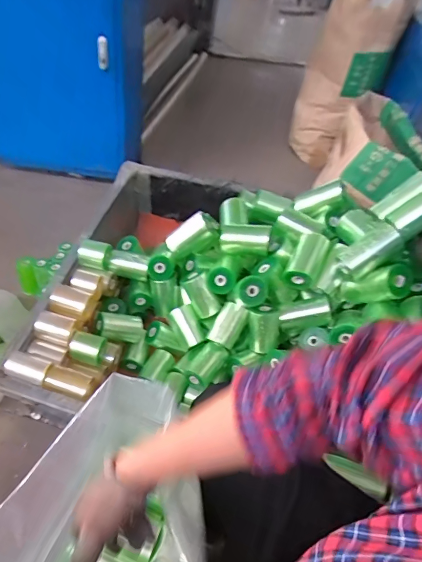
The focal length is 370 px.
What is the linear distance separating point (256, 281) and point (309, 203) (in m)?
0.292

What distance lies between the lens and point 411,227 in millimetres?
865

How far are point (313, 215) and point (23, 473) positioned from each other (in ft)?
3.078

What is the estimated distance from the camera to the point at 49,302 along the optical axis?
2.751ft

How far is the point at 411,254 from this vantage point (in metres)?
0.938

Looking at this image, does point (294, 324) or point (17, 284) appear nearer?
point (294, 324)

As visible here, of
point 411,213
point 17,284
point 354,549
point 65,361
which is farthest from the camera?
point 17,284

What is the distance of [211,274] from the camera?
925 millimetres

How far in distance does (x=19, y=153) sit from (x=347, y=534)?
2006mm

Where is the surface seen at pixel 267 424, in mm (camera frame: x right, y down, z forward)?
(44, 122, 296)

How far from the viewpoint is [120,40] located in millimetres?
1592

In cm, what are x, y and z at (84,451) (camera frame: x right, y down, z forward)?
(-17.7, 24.1, 45.2)

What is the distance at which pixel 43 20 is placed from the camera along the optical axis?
5.074 ft

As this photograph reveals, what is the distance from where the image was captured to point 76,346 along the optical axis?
0.782m

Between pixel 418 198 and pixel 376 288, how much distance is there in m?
0.176

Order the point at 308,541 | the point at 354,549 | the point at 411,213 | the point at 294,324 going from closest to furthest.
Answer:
the point at 354,549 → the point at 308,541 → the point at 411,213 → the point at 294,324

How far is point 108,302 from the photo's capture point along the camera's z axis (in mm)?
997

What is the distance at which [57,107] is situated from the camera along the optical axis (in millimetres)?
1733

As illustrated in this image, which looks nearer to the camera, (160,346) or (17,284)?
(160,346)

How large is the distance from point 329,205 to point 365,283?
0.254m

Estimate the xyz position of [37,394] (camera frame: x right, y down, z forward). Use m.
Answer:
(-0.354, 0.233, 0.667)

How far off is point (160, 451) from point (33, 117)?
1810mm
